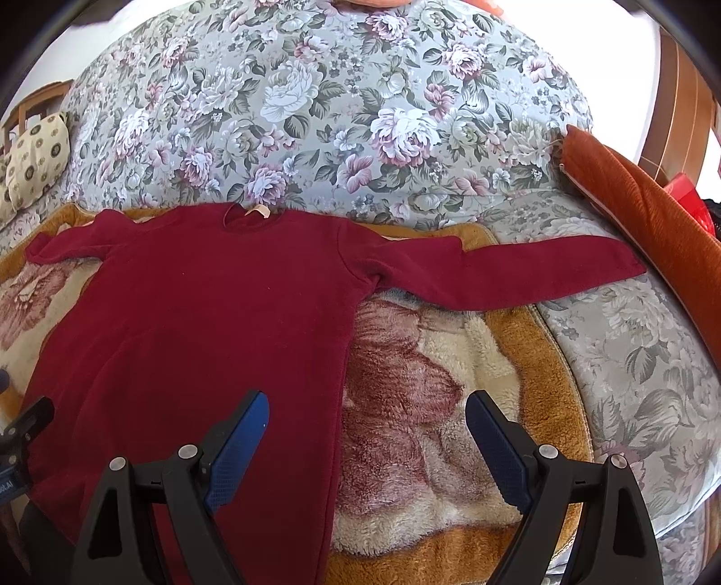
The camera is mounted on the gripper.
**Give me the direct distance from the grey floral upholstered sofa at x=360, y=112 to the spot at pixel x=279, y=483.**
0.51 m

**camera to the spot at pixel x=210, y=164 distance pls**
0.39 m

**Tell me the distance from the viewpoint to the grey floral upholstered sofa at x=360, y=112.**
0.38 m

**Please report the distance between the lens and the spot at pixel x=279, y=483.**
0.14 m

